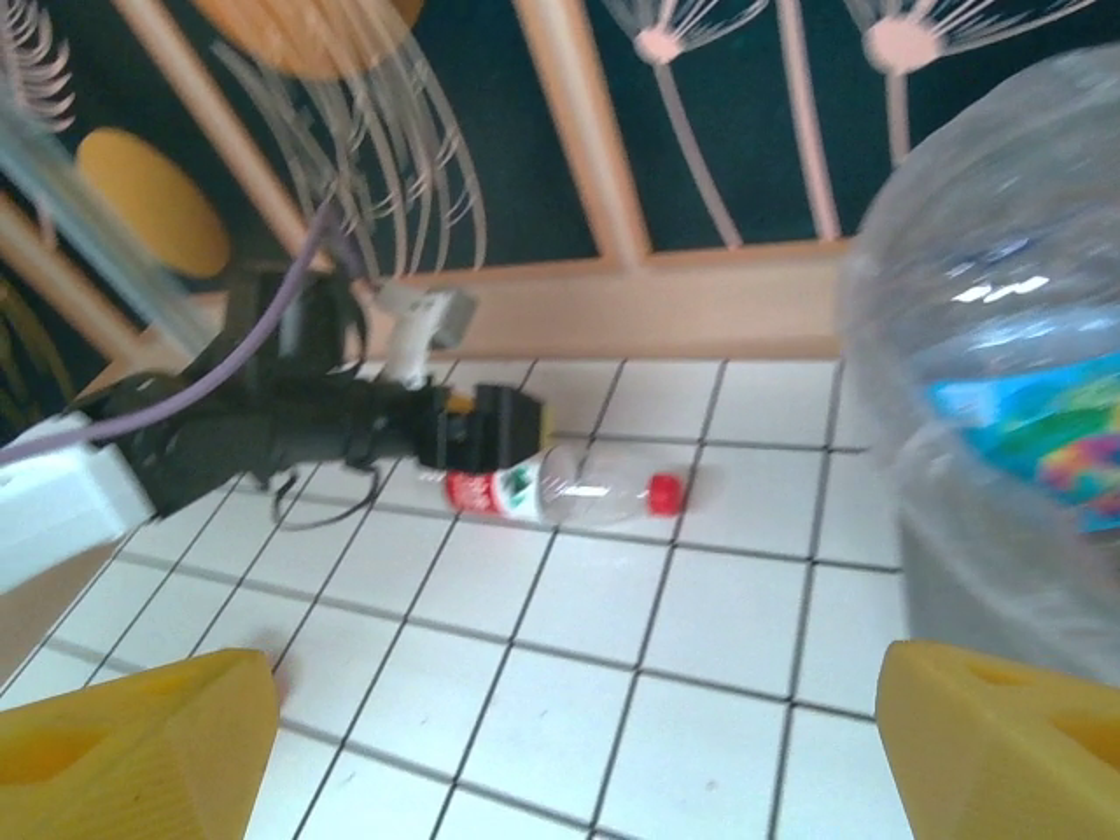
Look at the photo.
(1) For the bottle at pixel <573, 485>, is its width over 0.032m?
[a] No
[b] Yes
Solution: b
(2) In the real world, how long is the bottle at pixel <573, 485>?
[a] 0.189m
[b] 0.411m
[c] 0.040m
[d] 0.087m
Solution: a
